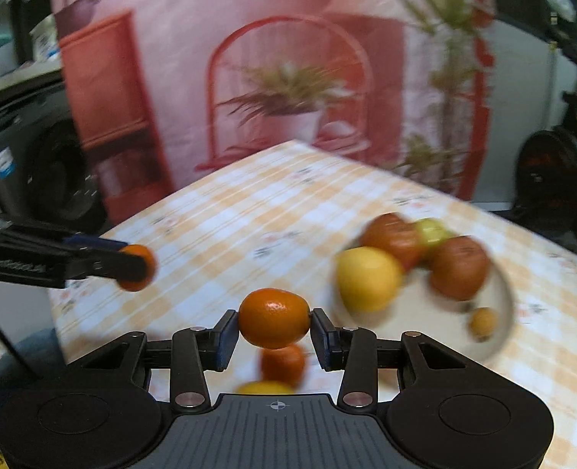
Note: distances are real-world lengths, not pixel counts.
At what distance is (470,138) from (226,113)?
778 millimetres

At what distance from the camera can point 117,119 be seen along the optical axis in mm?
545

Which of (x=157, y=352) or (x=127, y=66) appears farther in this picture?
(x=127, y=66)

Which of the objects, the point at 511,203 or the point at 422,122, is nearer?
the point at 422,122

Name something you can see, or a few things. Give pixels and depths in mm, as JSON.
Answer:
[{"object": "green fruit", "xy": [435, 230], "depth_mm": 281}]

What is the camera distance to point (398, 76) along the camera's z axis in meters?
0.645

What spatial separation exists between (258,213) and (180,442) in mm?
377

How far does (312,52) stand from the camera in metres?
0.575

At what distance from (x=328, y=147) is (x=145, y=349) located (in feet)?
2.361

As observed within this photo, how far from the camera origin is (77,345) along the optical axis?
233 millimetres

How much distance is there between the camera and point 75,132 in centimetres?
80.6

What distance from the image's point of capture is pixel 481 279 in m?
0.223

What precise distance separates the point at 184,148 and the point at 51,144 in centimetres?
59.3

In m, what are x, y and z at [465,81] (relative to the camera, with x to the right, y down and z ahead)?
(0.555, -0.482, 0.667)

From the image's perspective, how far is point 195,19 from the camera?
470 millimetres

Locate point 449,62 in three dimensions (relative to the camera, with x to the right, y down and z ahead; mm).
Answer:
(477, -510, 629)

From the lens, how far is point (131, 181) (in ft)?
2.114

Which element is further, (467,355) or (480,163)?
(480,163)
